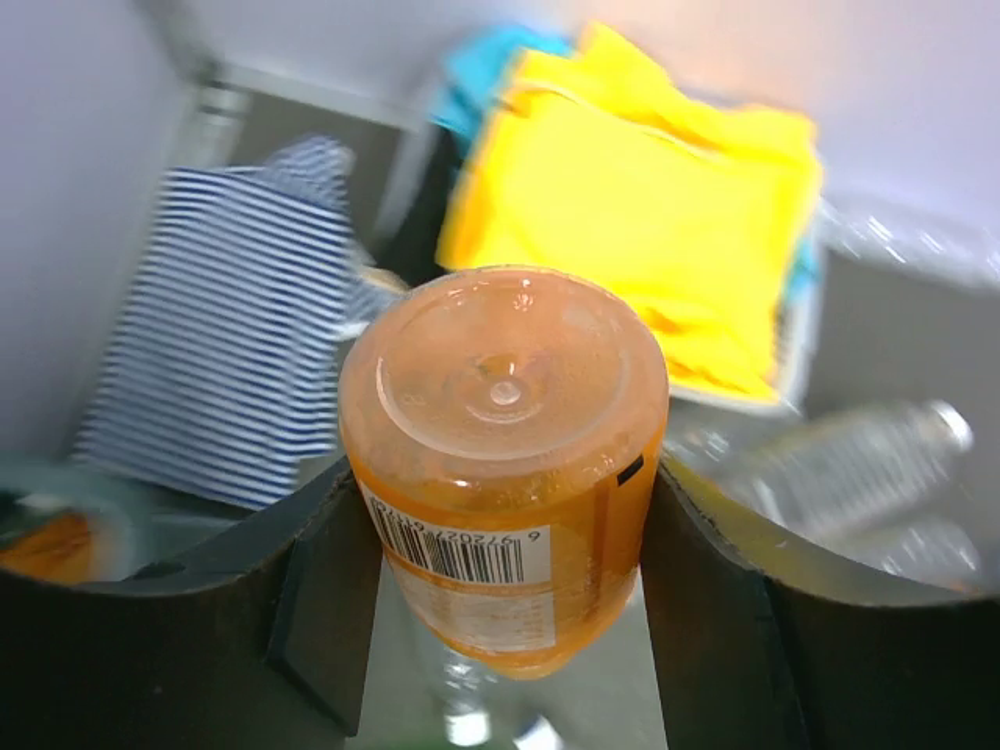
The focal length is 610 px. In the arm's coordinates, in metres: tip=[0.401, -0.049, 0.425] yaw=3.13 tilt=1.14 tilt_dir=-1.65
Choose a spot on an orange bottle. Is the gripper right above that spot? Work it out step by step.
Orange bottle: at (505, 394)
Where the gripper would land: (511, 454)
Gap right in the image ≈ -0.007 m
Gap up in the image ≈ 0.005 m
Image right, in the arm's axes = (cos(yaw), sin(yaw)) = (cos(3.13), sin(3.13)) = (-1.000, 0.012)
Image up, in the arm's axes = (-sin(yaw), cos(yaw)) = (-0.012, -1.000)
Move = gap right × image right + gap up × image up = -0.007 × (-1.000, 0.012) + 0.005 × (-0.012, -1.000) = (0.007, -0.005) m
Goal = tip + move = (0.401, -0.049) + (0.007, -0.005) = (0.408, -0.054) m
Distance to move = √(0.007² + (-0.005)²) = 0.009 m
Lined up (within 0.02 m)? 0.009 < 0.02, so yes
